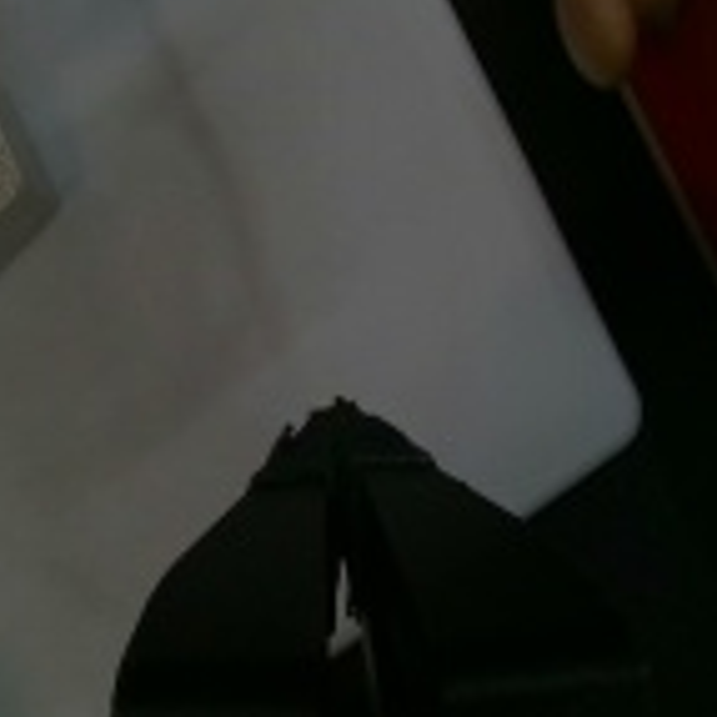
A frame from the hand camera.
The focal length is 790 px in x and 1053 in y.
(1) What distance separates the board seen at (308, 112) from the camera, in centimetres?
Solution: Approximately 22.4 centimetres
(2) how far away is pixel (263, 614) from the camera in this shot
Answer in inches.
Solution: Approximately 3.2 inches
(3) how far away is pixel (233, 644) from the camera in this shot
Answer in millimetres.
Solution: Approximately 77 millimetres
